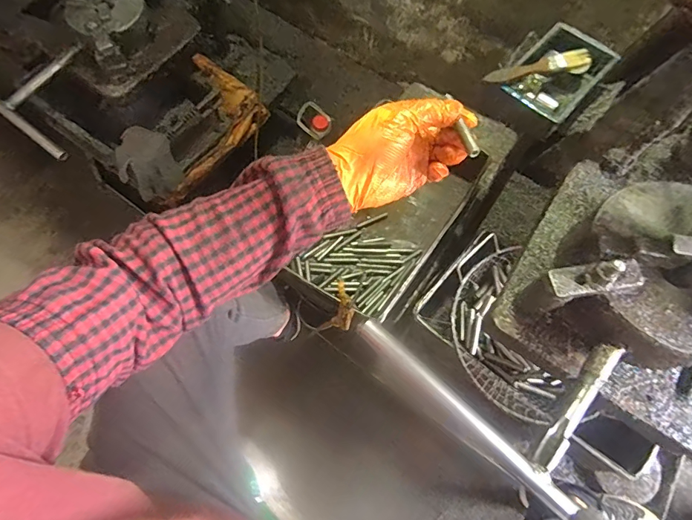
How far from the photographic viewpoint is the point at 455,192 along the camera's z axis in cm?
96.0

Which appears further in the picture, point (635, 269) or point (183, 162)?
point (183, 162)

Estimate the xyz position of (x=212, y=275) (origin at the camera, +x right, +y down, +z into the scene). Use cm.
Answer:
(-11.8, 1.4, 37.4)

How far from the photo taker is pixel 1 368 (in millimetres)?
239

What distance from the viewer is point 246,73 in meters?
1.364

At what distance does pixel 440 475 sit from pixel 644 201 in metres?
1.116

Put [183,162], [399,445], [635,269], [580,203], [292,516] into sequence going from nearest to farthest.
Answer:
1. [635,269]
2. [580,203]
3. [292,516]
4. [183,162]
5. [399,445]

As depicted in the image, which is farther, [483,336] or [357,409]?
[357,409]

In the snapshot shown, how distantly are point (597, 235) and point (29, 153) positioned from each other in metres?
2.014

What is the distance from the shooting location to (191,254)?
363 mm

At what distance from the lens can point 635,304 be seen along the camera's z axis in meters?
0.422

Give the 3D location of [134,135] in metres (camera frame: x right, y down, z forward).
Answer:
(-0.484, -0.285, 0.964)

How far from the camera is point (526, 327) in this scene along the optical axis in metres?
0.484

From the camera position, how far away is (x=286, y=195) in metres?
0.366

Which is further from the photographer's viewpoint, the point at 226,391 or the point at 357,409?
the point at 357,409

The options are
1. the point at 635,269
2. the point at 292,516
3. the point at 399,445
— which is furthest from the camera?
the point at 399,445

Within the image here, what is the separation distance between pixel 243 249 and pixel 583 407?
0.369 m

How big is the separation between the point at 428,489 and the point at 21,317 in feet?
4.317

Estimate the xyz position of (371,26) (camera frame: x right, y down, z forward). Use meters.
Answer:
(0.103, -0.942, 1.698)

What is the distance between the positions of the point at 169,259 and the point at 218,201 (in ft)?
0.221

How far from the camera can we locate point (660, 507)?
2.921 ft

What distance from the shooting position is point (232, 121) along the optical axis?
117.9 centimetres

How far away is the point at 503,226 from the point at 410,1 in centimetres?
89.7
